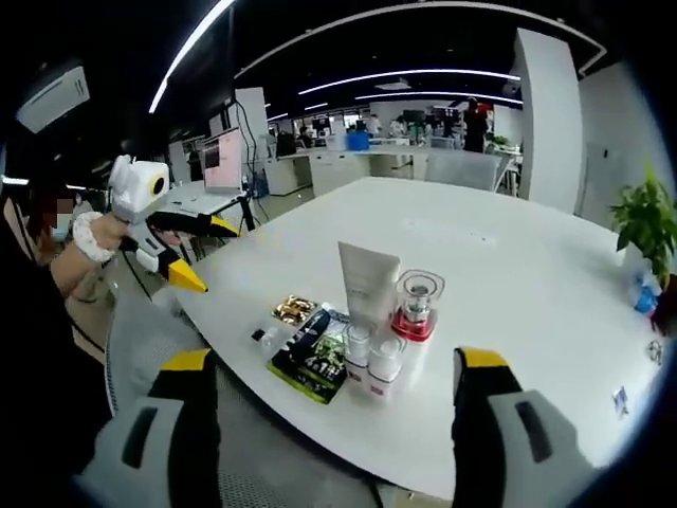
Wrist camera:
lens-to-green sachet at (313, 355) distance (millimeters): 298
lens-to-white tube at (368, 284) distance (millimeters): 190
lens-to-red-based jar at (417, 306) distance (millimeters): 167
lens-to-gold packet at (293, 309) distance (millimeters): 393
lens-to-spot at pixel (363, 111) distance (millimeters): 4740
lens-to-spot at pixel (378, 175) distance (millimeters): 3180
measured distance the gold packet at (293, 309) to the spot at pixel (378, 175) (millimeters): 3153
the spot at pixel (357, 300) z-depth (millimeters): 205
